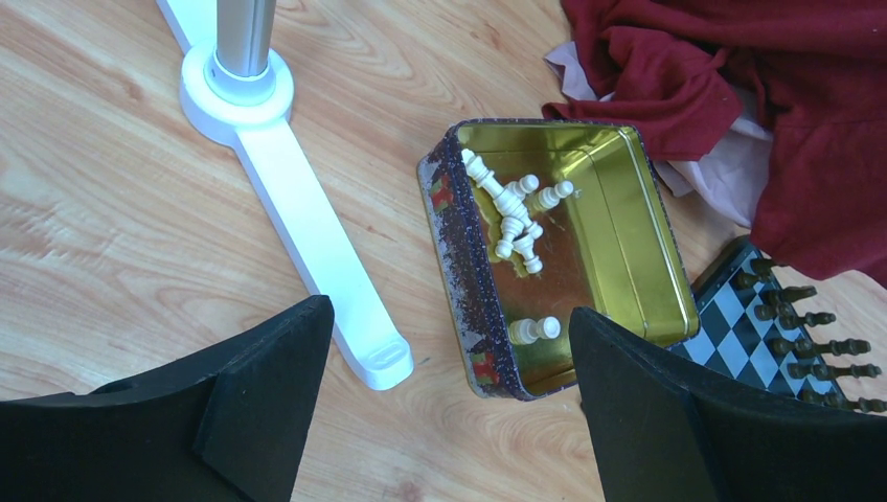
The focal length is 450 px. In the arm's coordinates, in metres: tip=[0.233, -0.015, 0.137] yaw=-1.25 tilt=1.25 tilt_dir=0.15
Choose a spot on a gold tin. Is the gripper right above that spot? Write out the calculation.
Gold tin: pixel (605, 248)
Where the gripper would land: (359, 349)
Gap right in the image ≈ 0.200 m
Gap up in the image ≈ 0.098 m
Image right, in the arm's axes = (cos(yaw), sin(yaw)) = (cos(-1.25), sin(-1.25)) = (0.315, -0.949)
Image up, in the arm's axes = (-sin(yaw), cos(yaw)) = (0.949, 0.315)
Move = gap right × image right + gap up × image up = 0.200 × (0.315, -0.949) + 0.098 × (0.949, 0.315) = (0.156, -0.159) m
Target = tip + move = (0.233, -0.015) + (0.156, -0.159) = (0.389, -0.174) m
Length of the move = √(0.156² + (-0.159)²) = 0.223 m
Lined up (within 0.02 m)? 0.223 ≥ 0.02, so no
